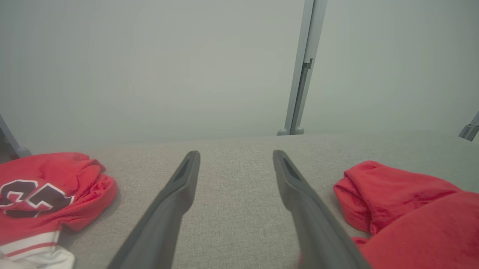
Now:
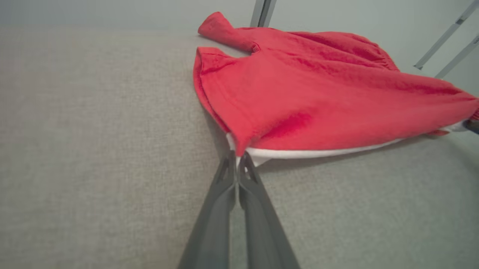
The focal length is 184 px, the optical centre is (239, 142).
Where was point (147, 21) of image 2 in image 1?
[208, 124]
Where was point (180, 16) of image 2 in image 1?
[232, 118]
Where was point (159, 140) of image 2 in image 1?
[227, 238]
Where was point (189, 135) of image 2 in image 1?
[245, 234]
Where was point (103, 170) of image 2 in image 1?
[195, 260]
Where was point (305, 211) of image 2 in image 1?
out of view
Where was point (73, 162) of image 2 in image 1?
[178, 254]
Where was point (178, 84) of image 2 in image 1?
[236, 192]
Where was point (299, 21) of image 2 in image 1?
[329, 107]
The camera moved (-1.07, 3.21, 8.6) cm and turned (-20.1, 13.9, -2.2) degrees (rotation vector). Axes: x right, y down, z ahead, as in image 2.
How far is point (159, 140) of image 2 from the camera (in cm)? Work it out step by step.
Match in image 1: (227, 238)
Lens distortion: small
Corrected for the turn = (227, 238) rotated by (20.1, -13.9, 2.2) degrees = (182, 167)
Shift in y = 167 - 140 = 27 px
Pixels from centre = 167 - 142 = 25 px
Depth = (focal length * move down - pixels from centre * move ahead) / shift = (184 * 3.21 - 25 * 8.6) / 27 = (590.64 - 215) / 27 = 375.64 / 27 = 13.9 cm
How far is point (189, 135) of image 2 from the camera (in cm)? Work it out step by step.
Match in image 1: (245, 234)
Lens distortion: small
Corrected for the turn = (245, 234) rotated by (20.1, -13.9, 2.2) degrees = (199, 163)
Shift in y = 163 - 135 = 28 px
Pixels from centre = 163 - 142 = 21 px
Depth = (focal length * move down - pixels from centre * move ahead) / shift = (184 * 3.21 - 21 * 8.6) / 28 = (590.64 - 180.6) / 28 = 410.04 / 28 = 14.6 cm
